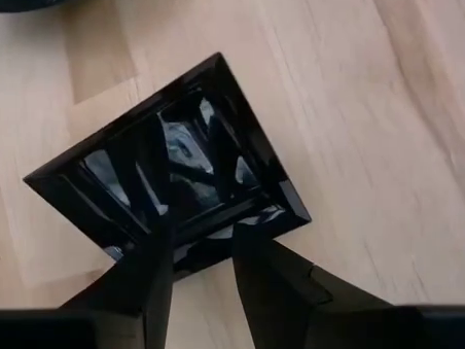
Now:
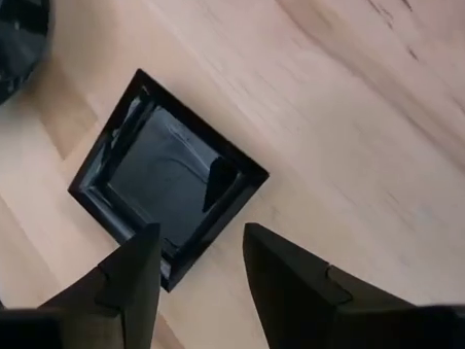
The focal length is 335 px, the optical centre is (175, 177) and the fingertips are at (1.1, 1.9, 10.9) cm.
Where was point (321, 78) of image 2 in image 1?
[401, 135]
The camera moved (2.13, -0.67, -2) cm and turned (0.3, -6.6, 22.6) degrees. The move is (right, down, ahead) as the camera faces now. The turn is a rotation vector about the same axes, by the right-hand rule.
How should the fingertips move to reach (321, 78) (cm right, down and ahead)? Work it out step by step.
Match in image 1: (401, 135)
Lens distortion: small
With the camera's turn undone = (401, 135) rotated by (-0.3, 6.6, -22.6) degrees = (423, 35)
Shift in x = 423 - 321 = 102 px
Pixels from centre = 423 - 175 = 248 px
Depth = (focal length * move right - pixels from centre * move ahead) / shift = (335 * 2.13 - 248 * (-2)) / 102 = (713.55 - (-496)) / 102 = 1209.55 / 102 = 11.9 cm
Right of the camera = (x - centre x) * depth / focal length = (321 - 175) * 11.9 / 335 = 5.2 cm
Down from the camera = (y - centre y) * depth / focal length = (78 - 177) * 11.9 / 335 = -3.5 cm
From the fingertips = (right, down, depth) - fingertips = (5.2, -3.5, 11.9) - (1.1, 1.9, 10.9) = (4.1, -5.4, 1.0) cm
Between the fingers? no
